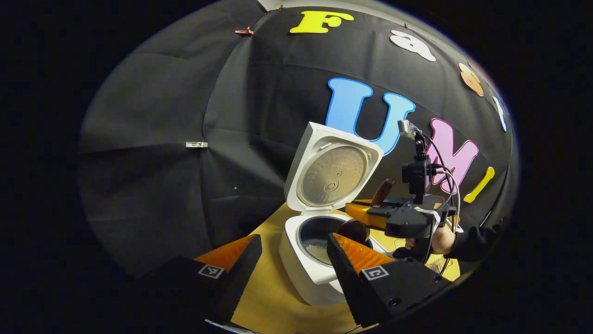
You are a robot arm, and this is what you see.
Q: does the point at (306,169) exceed 600 mm in distance from the camera
A: No
Q: Farther one, the open rice cooker at (311,266) or the point at (336,117)?
A: The point at (336,117)
Q: How far do you reckon the point at (296,110) is from the open rice cooker at (311,266)?
A: 573 mm
Q: Estimate the true distance between the point at (260,209) and the point at (336,117).
A: 640 mm
Q: Please tell me the depth of the point at (260,209) as seen from the camera.
A: 777 mm
Q: What is the distance between the camera and the point at (212,200)?
A: 622 mm
